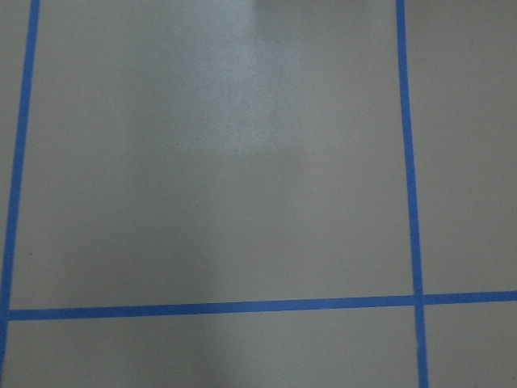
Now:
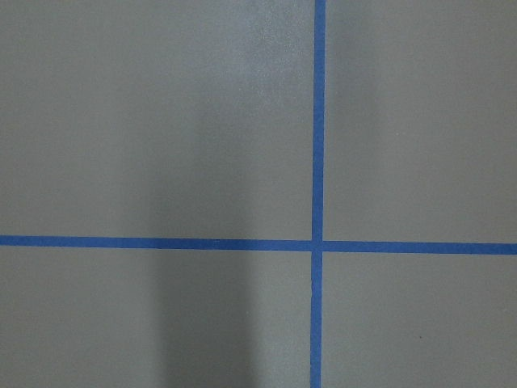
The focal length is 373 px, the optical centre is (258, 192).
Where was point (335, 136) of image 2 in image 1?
[426, 200]
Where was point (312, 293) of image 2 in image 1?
[419, 345]
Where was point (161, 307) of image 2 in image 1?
[278, 370]
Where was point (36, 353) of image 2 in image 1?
out of view
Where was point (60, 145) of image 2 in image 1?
[171, 214]
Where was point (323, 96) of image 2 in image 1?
[412, 165]
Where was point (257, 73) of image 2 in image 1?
[354, 146]
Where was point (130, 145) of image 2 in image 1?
[241, 212]
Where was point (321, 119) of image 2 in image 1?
[412, 185]
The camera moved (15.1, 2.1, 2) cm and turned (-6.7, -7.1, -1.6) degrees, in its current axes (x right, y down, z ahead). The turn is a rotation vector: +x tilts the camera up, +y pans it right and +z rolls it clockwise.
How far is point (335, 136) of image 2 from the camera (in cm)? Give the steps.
Match in image 1: (426, 200)
Lens distortion: small
Without the rotation = (426, 200) rotated by (6.7, 7.1, 1.6) degrees = (486, 161)
Parallax in x = 486 - 335 = 151 px
Pixels from centre = 486 - 258 = 228 px
Depth = (focal length · move right - pixels from centre · move ahead) / parallax = (373 · 15.1 - 228 · 2) / 151 = (5632.3 - 456) / 151 = 5176.3 / 151 = 34.3 cm
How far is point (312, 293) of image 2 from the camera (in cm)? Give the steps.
Match in image 1: (419, 345)
Lens distortion: small
Without the rotation = (419, 345) rotated by (6.7, 7.1, 1.6) degrees = (465, 309)
Parallax in x = 465 - 312 = 153 px
Pixels from centre = 465 - 258 = 207 px
Depth = (focal length · move right - pixels from centre · move ahead) / parallax = (373 · 15.1 - 207 · 2) / 153 = (5632.3 - 414) / 153 = 5218.3 / 153 = 34.1 cm
